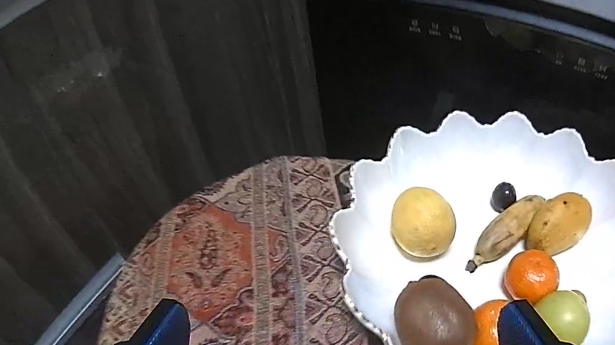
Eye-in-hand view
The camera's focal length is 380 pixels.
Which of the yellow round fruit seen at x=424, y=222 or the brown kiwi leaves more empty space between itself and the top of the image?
the brown kiwi
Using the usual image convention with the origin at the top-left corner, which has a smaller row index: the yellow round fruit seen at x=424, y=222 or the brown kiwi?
the yellow round fruit
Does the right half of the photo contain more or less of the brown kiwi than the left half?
more
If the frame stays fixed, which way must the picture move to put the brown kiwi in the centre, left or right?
left
